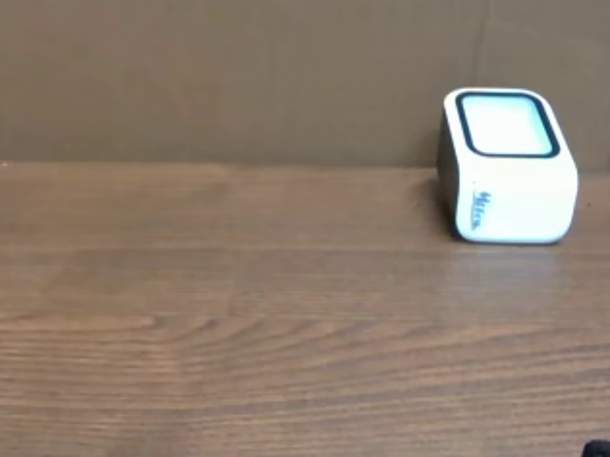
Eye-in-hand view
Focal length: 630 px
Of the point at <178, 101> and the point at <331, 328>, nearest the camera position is the point at <331, 328>.
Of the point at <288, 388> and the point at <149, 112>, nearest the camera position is the point at <288, 388>.
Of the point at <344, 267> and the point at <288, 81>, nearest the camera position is the point at <344, 267>.
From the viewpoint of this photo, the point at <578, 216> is 22 inches away.
